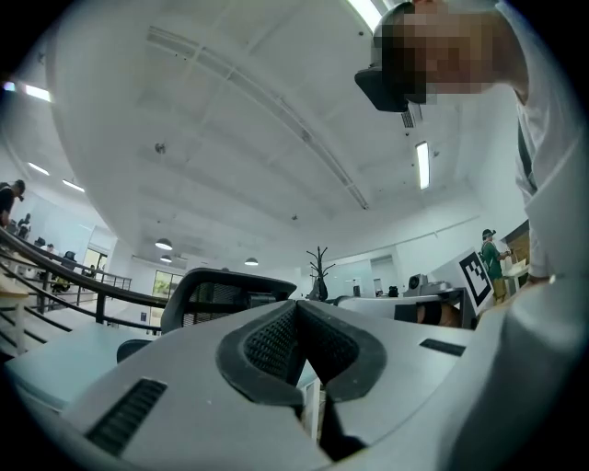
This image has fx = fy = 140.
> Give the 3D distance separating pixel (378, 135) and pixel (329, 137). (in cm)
118 cm
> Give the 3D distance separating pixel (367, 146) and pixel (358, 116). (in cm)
83 cm
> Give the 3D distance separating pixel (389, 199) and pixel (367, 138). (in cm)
275 cm
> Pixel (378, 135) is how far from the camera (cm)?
247 cm
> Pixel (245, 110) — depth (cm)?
206 cm
